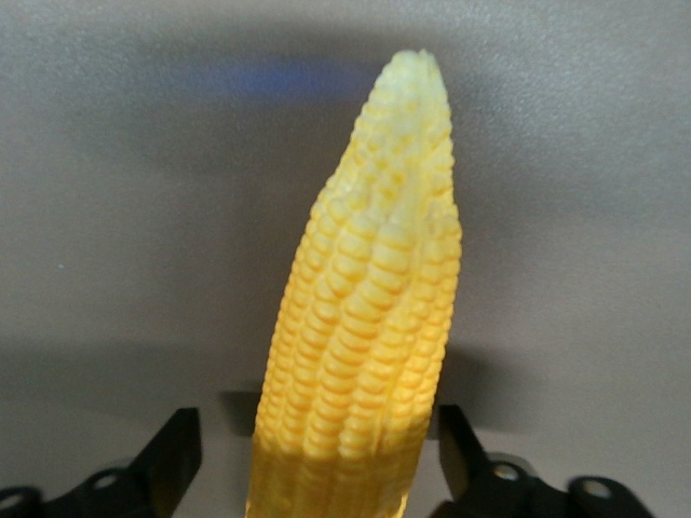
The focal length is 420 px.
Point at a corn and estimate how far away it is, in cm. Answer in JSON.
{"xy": [361, 335], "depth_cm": 9.3}
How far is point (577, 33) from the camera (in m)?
0.095
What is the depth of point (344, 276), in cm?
9.1
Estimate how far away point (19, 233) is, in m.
0.128
